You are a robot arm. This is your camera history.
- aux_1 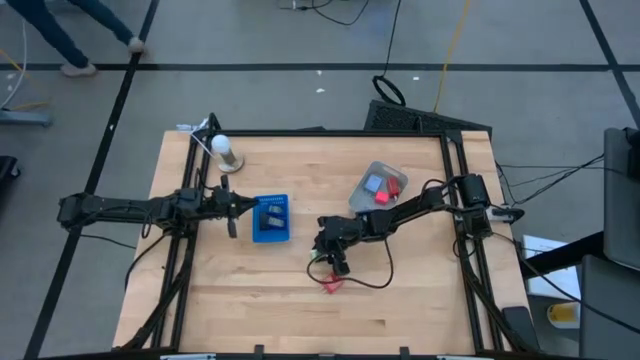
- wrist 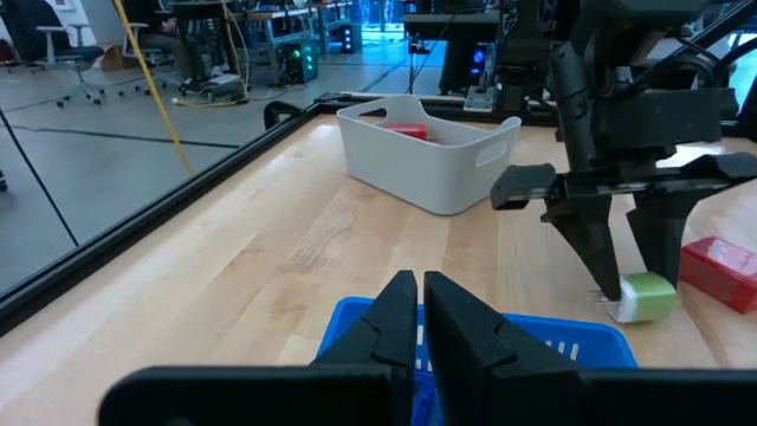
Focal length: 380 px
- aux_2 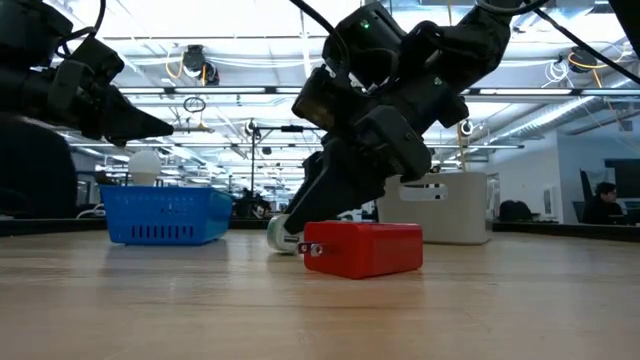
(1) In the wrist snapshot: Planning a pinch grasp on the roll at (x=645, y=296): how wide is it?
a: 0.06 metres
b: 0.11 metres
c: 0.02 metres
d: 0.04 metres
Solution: d
